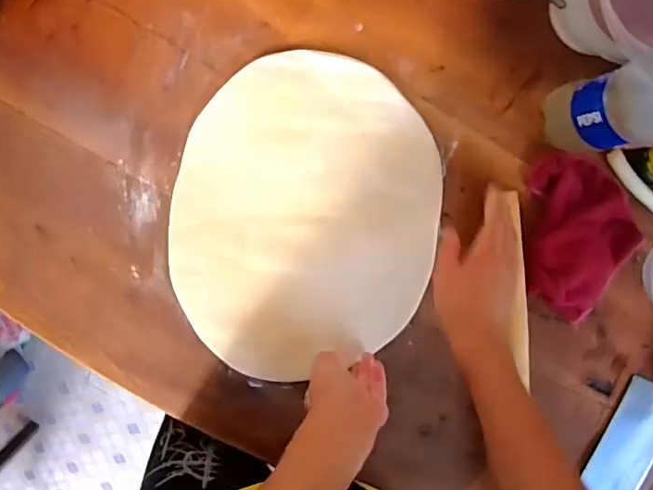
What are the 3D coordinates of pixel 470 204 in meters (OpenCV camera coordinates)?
(0.156, -0.043, 0.604)

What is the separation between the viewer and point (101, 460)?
1.285 meters

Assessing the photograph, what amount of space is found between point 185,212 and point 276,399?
22.3 centimetres

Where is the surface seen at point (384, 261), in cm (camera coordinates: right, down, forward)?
(6.1, 1.8, 59.7)

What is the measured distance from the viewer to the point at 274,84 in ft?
1.864

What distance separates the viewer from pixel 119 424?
128.8 cm

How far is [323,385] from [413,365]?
0.520ft

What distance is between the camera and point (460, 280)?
505 mm

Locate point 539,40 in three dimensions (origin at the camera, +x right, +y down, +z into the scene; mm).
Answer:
(241, -231, 585)

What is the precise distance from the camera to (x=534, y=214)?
0.593m

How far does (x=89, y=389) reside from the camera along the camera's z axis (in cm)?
127.0

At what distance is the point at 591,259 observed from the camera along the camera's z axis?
1.990 ft

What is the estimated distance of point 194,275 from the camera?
58.7 cm

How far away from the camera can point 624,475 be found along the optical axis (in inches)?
26.04
